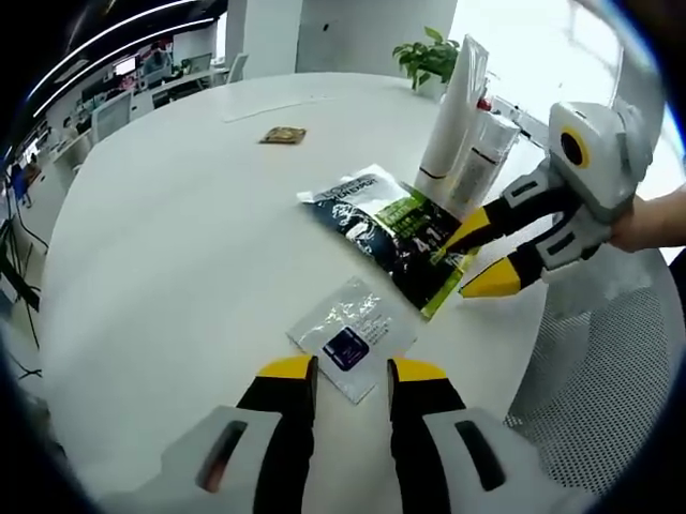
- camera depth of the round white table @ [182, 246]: 16.4 cm.
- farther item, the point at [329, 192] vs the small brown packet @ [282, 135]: The small brown packet @ [282, 135].
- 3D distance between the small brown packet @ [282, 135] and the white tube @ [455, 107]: 25.2 cm.
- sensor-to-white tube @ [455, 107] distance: 15.5 cm.
